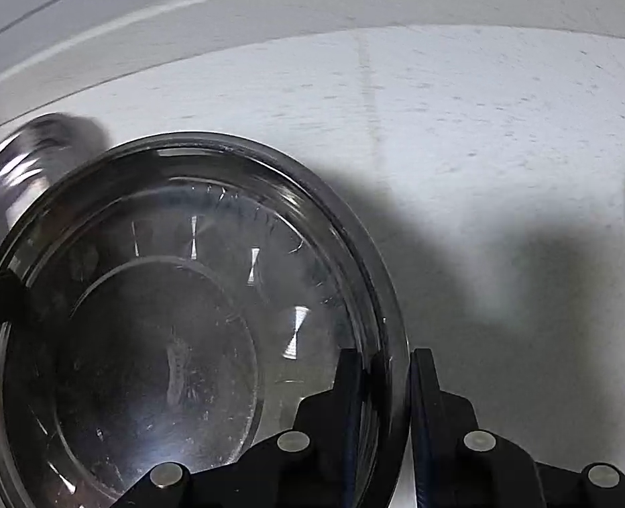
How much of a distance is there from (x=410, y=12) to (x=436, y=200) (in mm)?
181

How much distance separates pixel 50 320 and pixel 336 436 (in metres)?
0.153

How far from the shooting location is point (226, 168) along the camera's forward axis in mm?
162

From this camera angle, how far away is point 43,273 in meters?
0.164

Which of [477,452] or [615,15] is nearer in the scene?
[477,452]

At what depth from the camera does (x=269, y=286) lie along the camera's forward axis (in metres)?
0.157

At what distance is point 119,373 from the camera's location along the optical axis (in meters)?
0.154

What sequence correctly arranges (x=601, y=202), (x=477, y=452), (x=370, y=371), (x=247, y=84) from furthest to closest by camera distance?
1. (x=247, y=84)
2. (x=601, y=202)
3. (x=370, y=371)
4. (x=477, y=452)

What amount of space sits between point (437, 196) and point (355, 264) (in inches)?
4.99

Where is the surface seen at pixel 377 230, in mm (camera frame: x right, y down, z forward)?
(37, -13, 230)

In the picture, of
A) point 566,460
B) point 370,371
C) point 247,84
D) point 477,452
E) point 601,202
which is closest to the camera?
point 477,452

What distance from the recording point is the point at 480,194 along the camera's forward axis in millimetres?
231

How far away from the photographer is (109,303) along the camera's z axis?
16.6 centimetres

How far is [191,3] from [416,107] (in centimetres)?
20.0

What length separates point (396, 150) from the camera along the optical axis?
9.93 inches

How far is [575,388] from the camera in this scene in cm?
17.6

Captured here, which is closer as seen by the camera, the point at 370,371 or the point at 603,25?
the point at 370,371

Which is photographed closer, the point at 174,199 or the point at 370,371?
the point at 370,371

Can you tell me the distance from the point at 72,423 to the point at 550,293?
0.249m

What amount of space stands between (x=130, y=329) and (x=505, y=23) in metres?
0.361

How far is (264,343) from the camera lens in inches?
5.97

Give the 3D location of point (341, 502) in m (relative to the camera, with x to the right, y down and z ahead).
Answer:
(0.004, 0.044, 0.064)

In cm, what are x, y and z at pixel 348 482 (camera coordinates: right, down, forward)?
(0.6, 4.4, 7.1)
